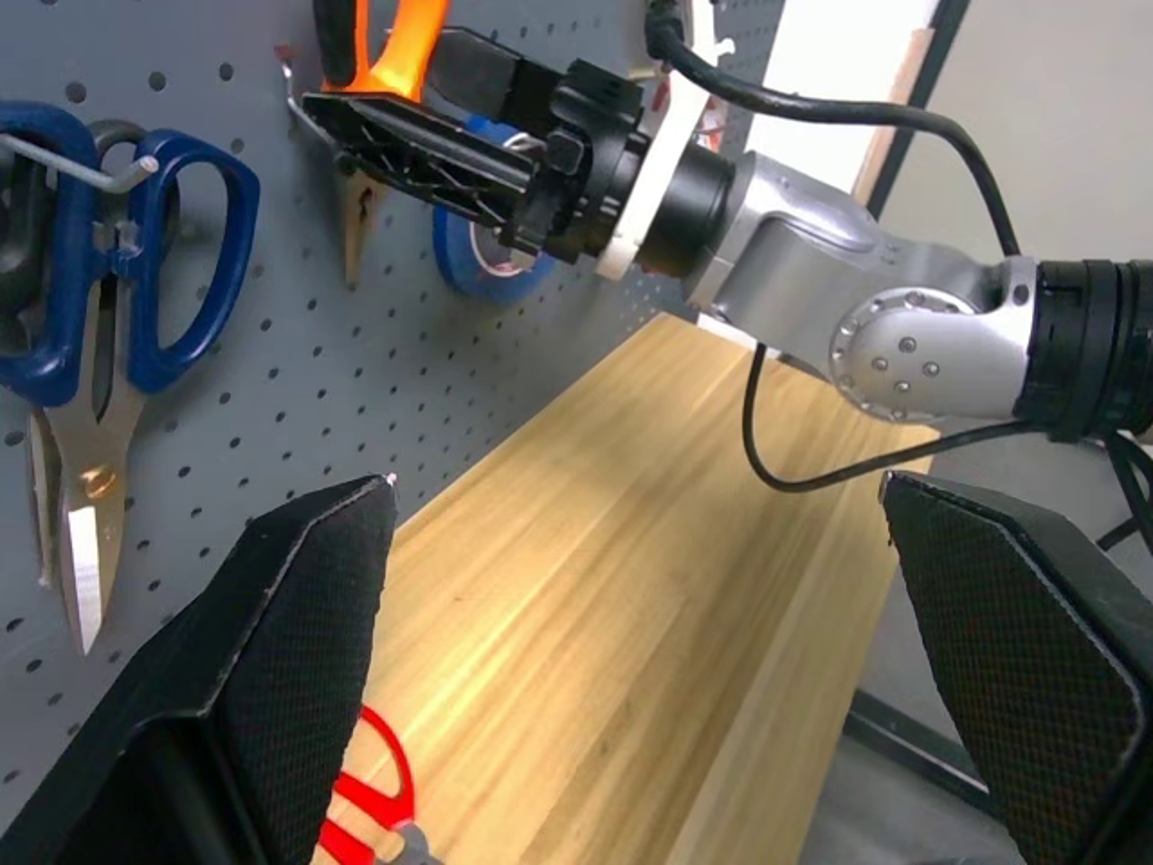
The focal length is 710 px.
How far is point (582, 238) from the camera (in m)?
0.248
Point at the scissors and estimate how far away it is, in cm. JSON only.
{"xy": [94, 247], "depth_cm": 18.7}
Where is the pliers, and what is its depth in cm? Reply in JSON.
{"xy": [390, 76], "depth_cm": 24.8}
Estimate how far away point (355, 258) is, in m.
0.308
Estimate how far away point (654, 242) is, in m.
0.250
